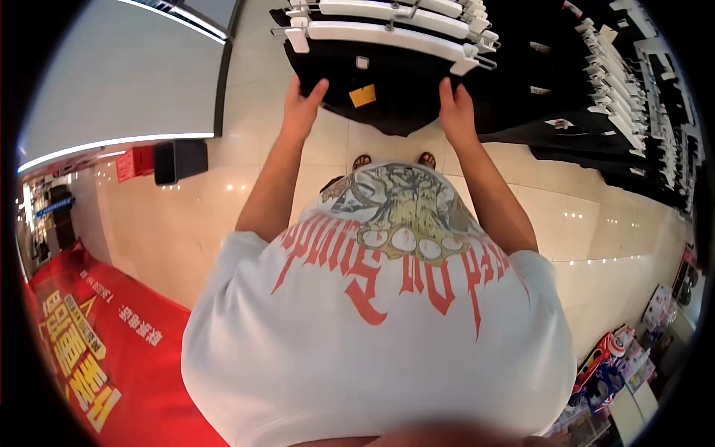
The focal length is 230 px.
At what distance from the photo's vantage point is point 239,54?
1.56 metres

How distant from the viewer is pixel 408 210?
25.6cm

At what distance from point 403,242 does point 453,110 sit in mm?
256

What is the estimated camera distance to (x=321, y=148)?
4.501 feet

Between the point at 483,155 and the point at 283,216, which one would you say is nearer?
the point at 483,155

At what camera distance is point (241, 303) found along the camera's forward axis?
0.539 ft

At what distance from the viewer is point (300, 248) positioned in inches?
8.40

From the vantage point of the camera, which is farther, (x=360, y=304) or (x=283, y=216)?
(x=283, y=216)

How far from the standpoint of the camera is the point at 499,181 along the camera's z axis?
0.33m

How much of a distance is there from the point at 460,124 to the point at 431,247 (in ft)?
0.76

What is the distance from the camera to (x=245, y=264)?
8.41 inches

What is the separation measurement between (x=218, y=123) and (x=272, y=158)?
4.757 ft

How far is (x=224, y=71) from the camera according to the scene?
117.9 cm

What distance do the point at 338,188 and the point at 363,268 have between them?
19.1cm

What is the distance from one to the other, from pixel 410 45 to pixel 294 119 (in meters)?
0.23

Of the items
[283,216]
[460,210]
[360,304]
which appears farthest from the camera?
[283,216]

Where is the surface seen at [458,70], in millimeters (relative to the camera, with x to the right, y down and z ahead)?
(137, -215, 259)

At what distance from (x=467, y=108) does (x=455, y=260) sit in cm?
27.4

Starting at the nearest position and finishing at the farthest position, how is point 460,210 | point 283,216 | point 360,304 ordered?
point 360,304 → point 460,210 → point 283,216

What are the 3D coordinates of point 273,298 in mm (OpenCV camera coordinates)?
(-73, 65, 166)

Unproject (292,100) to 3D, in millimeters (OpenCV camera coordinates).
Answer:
(-129, -209, 353)

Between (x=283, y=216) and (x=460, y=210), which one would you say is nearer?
(x=460, y=210)

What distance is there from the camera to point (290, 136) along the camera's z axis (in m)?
0.37
